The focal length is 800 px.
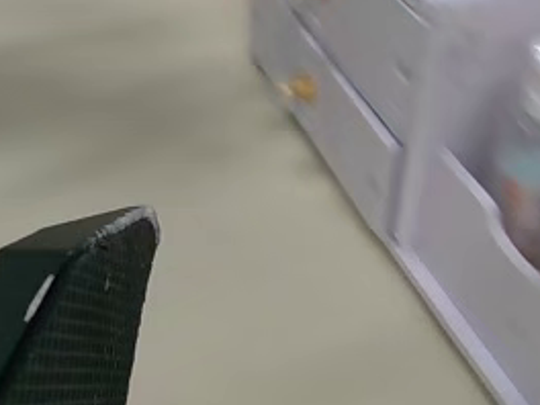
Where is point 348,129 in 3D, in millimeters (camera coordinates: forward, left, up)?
(322, -32, 30)

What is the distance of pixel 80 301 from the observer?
78 mm

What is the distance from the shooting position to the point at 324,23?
1.050 ft

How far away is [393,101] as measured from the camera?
0.283m

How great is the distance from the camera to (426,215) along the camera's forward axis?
296 millimetres

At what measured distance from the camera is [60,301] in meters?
0.074

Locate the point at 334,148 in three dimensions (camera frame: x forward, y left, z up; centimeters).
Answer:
(34.3, -2.8, 2.3)

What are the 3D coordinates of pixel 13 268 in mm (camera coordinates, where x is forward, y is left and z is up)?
(76, 23, -6)

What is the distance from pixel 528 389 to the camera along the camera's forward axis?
26.0 cm

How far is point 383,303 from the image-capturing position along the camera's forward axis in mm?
315

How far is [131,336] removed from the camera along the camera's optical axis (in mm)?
94

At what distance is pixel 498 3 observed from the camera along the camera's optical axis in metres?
0.252
